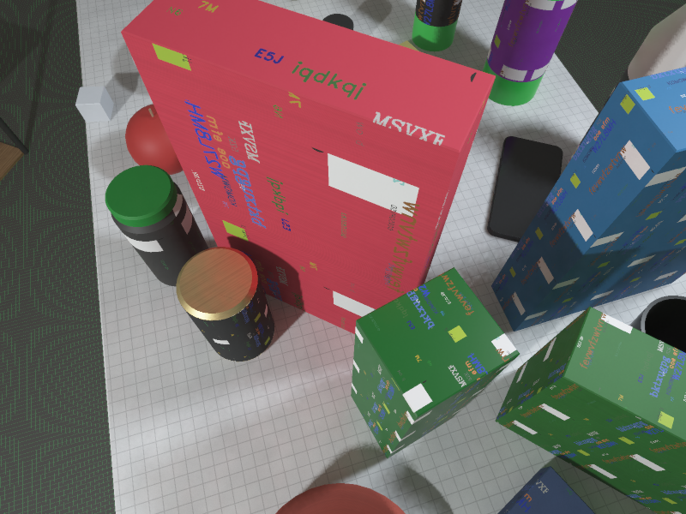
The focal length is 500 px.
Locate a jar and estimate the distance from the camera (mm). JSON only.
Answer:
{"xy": [154, 219], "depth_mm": 421}

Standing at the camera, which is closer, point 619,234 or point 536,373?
point 619,234

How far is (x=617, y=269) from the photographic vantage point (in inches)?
16.57

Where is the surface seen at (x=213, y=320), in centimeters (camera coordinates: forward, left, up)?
(38.8, 10.1, -5.0)

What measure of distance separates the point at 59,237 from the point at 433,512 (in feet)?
4.094

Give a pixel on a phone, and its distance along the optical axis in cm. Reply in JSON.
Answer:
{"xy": [522, 185], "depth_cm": 58.3}

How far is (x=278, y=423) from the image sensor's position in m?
0.464

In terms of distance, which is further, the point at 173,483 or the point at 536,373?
the point at 173,483

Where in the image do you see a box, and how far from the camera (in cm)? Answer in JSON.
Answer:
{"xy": [424, 360], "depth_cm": 28.5}

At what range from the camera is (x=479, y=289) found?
0.529m

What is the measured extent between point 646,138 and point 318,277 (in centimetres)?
25.6

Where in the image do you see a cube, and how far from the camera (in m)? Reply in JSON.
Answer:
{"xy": [94, 104], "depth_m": 0.614}

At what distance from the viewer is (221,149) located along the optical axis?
0.319m

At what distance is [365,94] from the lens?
0.243m

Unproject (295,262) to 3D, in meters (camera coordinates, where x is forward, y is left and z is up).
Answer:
(0.419, 0.040, -0.005)

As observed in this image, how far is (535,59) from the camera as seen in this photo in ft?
1.932

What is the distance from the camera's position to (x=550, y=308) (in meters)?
0.468

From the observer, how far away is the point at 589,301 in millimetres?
489

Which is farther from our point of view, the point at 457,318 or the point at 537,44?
the point at 537,44

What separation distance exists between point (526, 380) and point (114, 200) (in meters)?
0.383

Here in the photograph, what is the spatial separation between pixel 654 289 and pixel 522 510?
282mm
